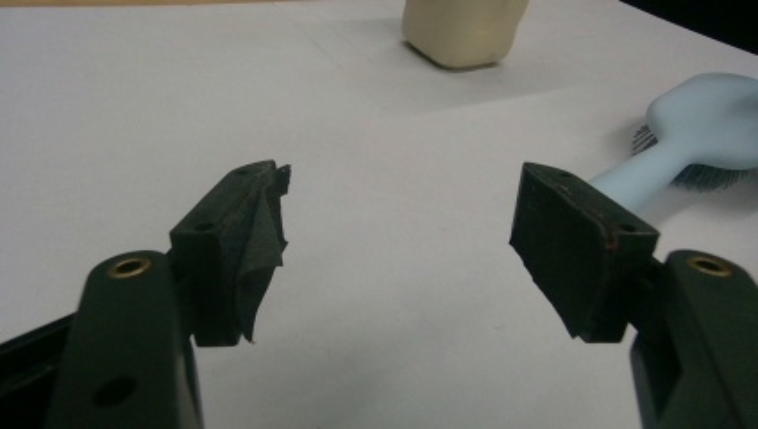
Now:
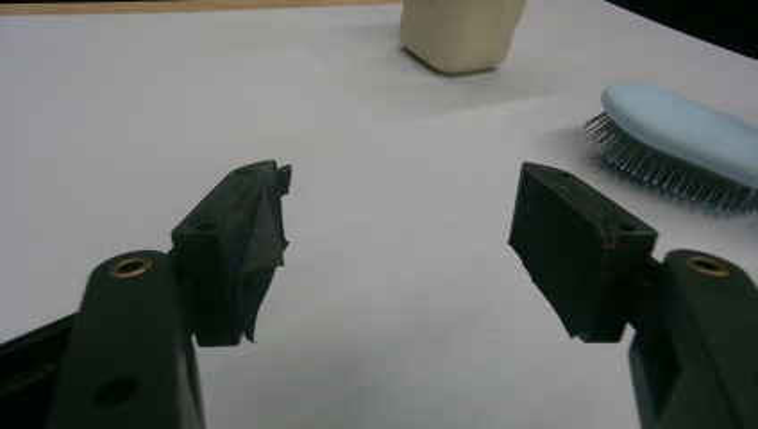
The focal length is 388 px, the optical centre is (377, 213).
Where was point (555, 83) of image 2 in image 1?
[558, 78]
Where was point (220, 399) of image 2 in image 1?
[220, 395]
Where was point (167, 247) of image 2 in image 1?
[165, 247]
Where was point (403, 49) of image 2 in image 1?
[405, 43]
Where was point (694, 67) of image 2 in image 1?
[699, 63]
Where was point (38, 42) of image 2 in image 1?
[37, 34]
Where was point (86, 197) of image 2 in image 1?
[86, 191]
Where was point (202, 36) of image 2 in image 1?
[203, 30]
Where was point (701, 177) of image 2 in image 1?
[707, 174]
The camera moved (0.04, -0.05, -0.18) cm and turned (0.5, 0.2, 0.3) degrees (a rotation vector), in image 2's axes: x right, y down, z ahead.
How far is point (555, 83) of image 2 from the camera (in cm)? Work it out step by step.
Match in image 1: (558, 78)
Lens distortion: small
With the camera's turn undone = (558, 78) rotated by (-0.5, -0.2, -0.3) degrees = (555, 81)
Shift in y = 81 − 83 = -2 px, too small to triangulate
Estimated depth ≈ 34.7 cm
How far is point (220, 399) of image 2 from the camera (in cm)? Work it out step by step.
Match in image 1: (220, 395)
Lens distortion: small
With the camera's turn undone = (220, 395) rotated by (-0.5, -0.2, -0.3) degrees = (219, 400)
Shift in x = 219 − 220 = -1 px, too small to triangulate
Estimated depth ≈ 12.1 cm
